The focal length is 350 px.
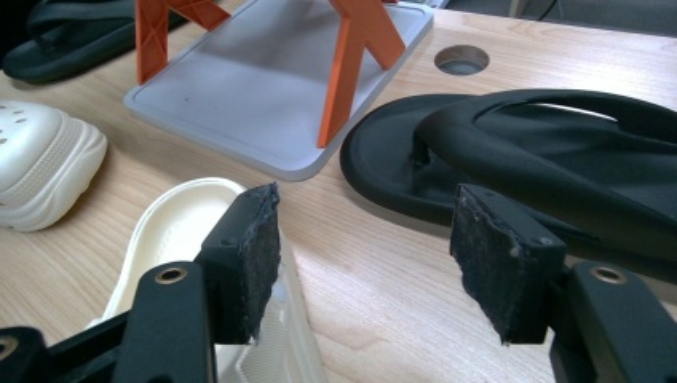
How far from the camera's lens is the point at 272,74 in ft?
1.125

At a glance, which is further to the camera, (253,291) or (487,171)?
(487,171)

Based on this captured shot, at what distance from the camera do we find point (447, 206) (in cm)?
21.3

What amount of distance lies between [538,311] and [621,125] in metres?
0.213

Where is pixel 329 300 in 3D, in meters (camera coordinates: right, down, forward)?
(-0.005, 0.066, 0.208)

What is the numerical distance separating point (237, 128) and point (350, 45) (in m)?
0.123

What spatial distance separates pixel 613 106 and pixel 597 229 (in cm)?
8.6

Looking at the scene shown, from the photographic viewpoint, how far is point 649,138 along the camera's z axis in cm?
21.7

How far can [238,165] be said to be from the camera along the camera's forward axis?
11.38 inches

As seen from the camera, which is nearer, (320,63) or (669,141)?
(669,141)

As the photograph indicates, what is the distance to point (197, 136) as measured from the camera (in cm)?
30.7

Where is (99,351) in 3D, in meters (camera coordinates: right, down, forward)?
(-0.044, 0.029, 0.063)

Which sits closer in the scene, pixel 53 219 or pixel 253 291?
pixel 253 291

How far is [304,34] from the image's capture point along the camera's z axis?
380mm

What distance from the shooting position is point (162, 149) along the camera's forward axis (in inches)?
12.47

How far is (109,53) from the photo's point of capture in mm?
426

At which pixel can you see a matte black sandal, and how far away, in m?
(551, 150), 0.227 m

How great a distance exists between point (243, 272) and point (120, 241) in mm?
238
